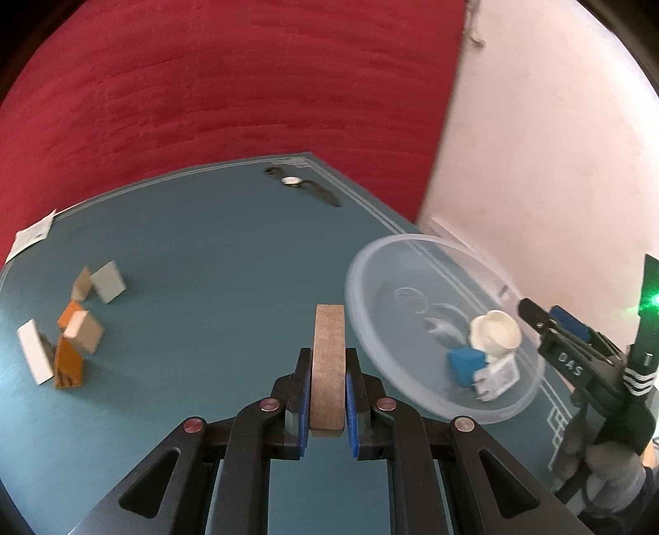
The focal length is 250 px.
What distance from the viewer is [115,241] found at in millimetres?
256

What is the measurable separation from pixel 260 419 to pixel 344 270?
0.728 ft

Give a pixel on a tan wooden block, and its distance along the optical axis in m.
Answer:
[327, 362], 0.102 m

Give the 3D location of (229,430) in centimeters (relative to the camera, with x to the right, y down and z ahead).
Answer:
(-3.2, 4.4, 6.7)

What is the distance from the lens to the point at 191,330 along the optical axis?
0.195m

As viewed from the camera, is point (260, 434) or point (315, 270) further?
point (315, 270)

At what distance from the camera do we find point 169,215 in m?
0.311

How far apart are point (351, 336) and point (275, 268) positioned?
0.356 ft

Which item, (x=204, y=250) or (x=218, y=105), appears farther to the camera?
(x=218, y=105)

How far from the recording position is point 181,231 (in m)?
0.288

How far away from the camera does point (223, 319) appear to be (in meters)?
0.210

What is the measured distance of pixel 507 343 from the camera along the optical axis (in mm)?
213

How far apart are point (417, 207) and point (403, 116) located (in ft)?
1.279

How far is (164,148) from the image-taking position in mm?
388

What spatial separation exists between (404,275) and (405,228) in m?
0.119

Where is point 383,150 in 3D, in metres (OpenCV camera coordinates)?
(0.156, -0.414, 0.665)

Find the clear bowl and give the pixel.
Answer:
[370, 264]

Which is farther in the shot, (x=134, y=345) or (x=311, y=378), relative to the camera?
(x=134, y=345)

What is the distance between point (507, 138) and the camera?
1.761 ft
